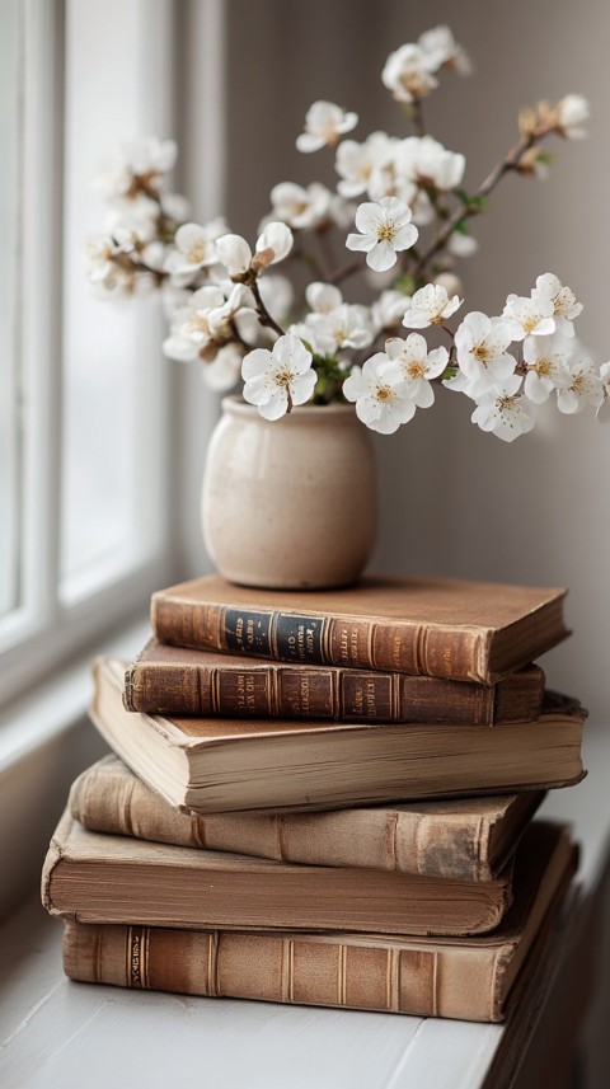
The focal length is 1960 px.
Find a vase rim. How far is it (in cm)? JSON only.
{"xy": [295, 414], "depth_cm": 93.5}
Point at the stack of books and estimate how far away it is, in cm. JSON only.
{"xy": [325, 801], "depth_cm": 85.9}
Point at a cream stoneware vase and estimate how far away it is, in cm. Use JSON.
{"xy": [289, 496], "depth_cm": 94.0}
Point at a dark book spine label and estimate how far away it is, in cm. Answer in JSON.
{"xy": [275, 635], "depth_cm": 88.4}
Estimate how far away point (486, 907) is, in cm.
85.3
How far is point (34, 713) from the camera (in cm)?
101.5
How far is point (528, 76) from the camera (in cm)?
122.1
